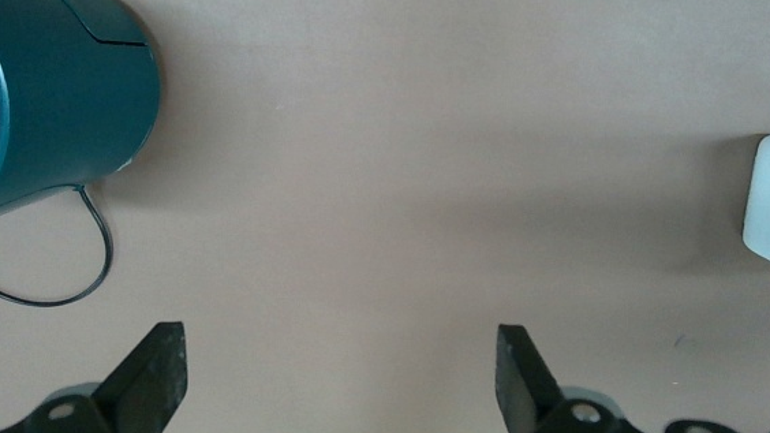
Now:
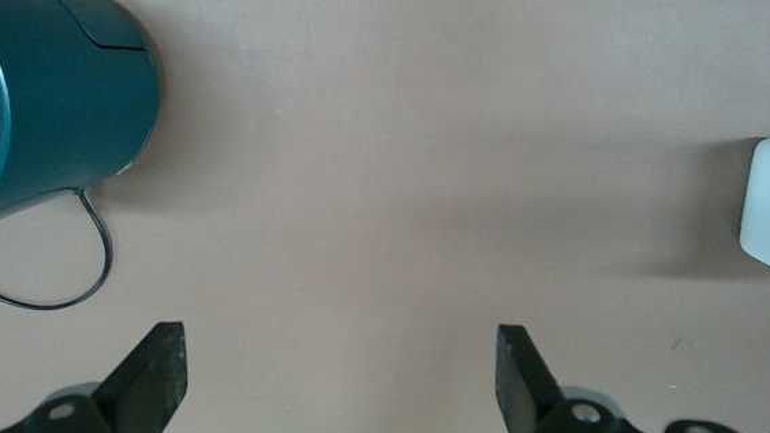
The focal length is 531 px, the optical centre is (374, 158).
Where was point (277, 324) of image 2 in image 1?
[278, 321]
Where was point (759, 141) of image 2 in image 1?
[763, 137]
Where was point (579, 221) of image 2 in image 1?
[582, 218]
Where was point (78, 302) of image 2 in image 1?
[78, 299]
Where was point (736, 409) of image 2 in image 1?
[738, 406]
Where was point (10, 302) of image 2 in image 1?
[10, 299]
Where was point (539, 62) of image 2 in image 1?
[542, 58]
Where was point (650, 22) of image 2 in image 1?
[654, 18]
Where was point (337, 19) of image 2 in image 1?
[339, 15]
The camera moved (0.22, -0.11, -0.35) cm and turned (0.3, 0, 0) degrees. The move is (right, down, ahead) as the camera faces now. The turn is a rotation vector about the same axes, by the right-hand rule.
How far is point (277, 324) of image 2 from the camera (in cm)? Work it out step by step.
In image 1: (278, 321)
Lens distortion: small
Without the rotation = (278, 321) rotated by (-0.3, 0, 0) degrees = (278, 324)
Disparity in x = 278 - 277 = 1 px, too small to triangulate
Estimated depth: about 66.6 cm
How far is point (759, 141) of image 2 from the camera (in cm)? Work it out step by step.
In image 1: (763, 137)
Lens distortion: small
Without the rotation = (763, 137) rotated by (-0.3, 0, 0) degrees = (763, 140)
Disparity in x = 763 - 759 = 4 px, too small to triangulate
Estimated depth: about 61.0 cm
